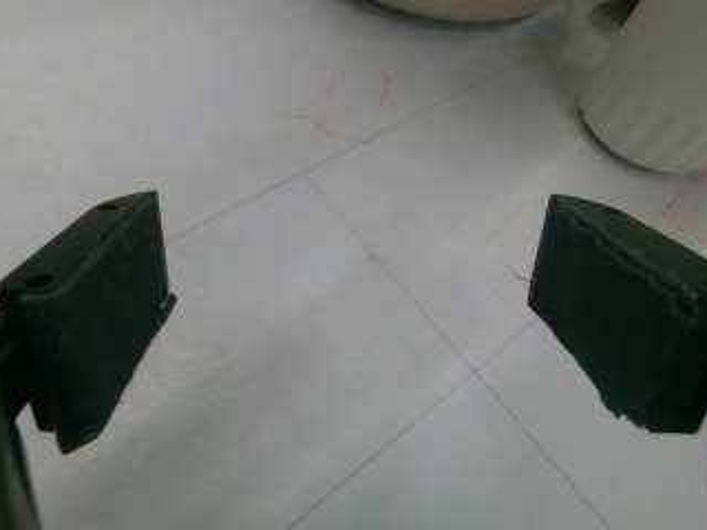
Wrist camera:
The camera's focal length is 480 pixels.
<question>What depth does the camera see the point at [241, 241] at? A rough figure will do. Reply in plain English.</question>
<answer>Relative to the camera, the point at [241, 241] sits at a depth of 161 mm.</answer>
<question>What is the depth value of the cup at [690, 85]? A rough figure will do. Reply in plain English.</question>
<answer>The estimated depth of the cup at [690, 85] from the camera is 173 mm.</answer>
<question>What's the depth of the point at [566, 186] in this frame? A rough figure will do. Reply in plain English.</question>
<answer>The z-distance from the camera to the point at [566, 186] is 200 mm.</answer>
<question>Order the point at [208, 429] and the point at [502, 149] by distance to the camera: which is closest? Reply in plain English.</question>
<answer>Out of the point at [208, 429] and the point at [502, 149], closest to the camera is the point at [208, 429].</answer>
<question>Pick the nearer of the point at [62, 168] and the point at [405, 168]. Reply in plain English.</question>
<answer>Between the point at [62, 168] and the point at [405, 168], the lens is nearest to the point at [62, 168].</answer>
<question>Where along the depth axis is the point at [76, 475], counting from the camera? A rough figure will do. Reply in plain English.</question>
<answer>The estimated depth of the point at [76, 475] from the camera is 119 mm.</answer>
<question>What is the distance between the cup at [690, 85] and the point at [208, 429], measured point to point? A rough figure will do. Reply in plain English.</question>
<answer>The estimated distance from the point at [208, 429] to the cup at [690, 85] is 194 mm.</answer>
